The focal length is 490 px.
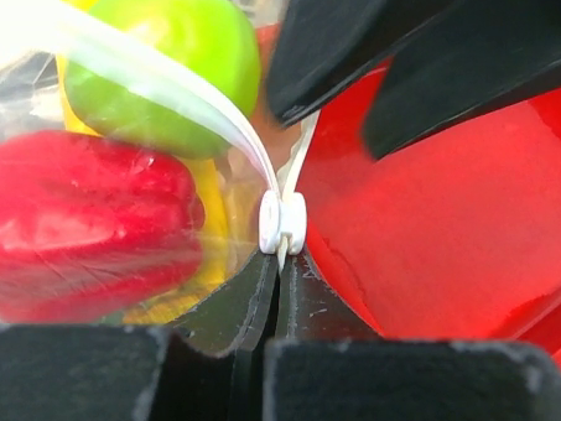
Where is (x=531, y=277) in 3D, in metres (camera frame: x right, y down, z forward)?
(0.198, 0.053, 0.373)

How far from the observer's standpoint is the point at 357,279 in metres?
0.347

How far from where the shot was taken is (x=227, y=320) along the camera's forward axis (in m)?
0.083

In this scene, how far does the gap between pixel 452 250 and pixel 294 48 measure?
29.9cm

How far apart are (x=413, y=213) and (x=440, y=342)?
36.1 centimetres

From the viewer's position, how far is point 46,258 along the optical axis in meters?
0.192

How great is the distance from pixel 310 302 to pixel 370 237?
281 mm

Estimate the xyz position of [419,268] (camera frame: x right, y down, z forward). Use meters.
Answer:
(0.104, 0.043, 0.360)

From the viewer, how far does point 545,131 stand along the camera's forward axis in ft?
1.478

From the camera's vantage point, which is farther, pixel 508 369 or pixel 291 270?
pixel 291 270

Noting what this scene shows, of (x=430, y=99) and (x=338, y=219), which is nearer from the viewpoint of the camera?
(x=430, y=99)

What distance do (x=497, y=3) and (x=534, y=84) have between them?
0.083 ft

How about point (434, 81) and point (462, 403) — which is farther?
point (434, 81)

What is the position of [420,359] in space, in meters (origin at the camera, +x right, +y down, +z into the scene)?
(0.009, 0.010, 0.032)

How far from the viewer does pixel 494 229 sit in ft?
1.274

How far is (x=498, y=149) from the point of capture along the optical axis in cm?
42.8

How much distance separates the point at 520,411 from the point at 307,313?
5.8 centimetres

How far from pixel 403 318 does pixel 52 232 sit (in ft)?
0.782

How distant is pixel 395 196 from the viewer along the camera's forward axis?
0.386 meters

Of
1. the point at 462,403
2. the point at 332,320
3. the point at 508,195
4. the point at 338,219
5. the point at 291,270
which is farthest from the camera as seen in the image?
the point at 508,195

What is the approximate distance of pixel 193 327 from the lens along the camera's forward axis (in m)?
0.079

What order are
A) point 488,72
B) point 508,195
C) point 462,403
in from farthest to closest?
point 508,195 > point 488,72 > point 462,403

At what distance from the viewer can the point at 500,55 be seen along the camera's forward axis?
129 millimetres
